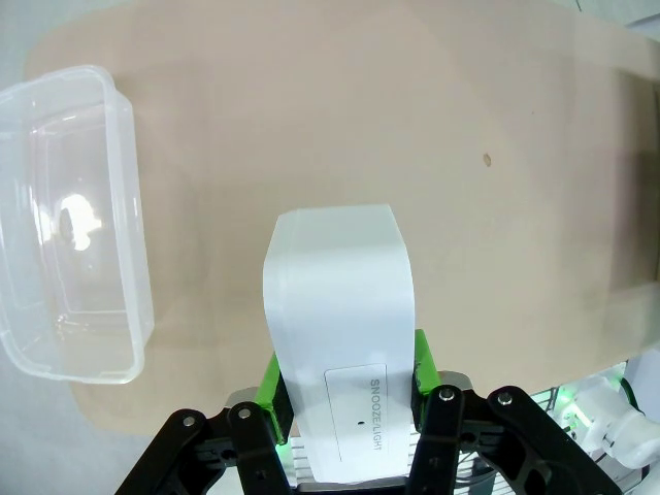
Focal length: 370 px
depth reading for the point at column 178, row 194 - 40.3 centimeters
the point at column 584, row 273 behind the point at column 381, row 248 (depth) - 35.5 centimeters
closer one (the point at column 328, row 173, the point at column 108, row 118) - The point at column 108, row 118
the point at column 11, row 188 depth (from camera) - 33.8 centimeters
the point at column 210, row 145 depth from viewpoint - 39.5 centimeters
estimated 3D distance, the point at column 210, row 145 to the point at column 584, row 273 - 54.6 centimeters
the point at column 381, row 248 distance from the point at column 178, row 194 - 34.9 centimeters
